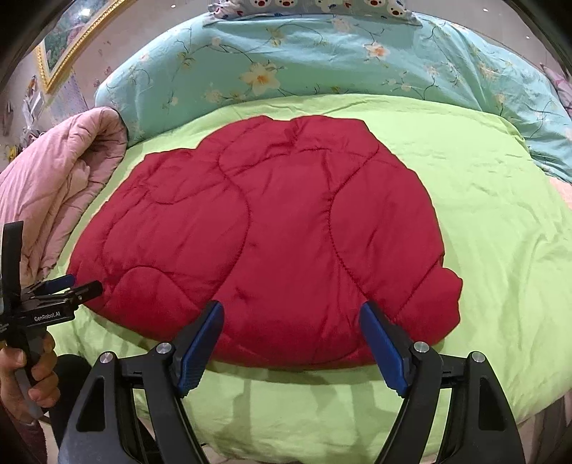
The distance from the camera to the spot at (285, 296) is 13.8 cm.
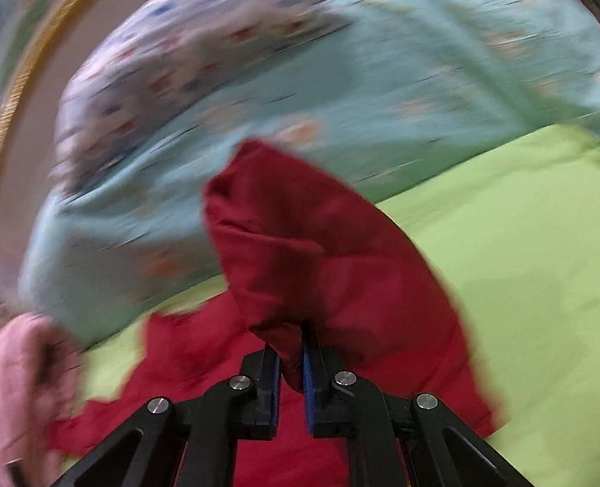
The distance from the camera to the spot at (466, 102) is 30.5 cm.
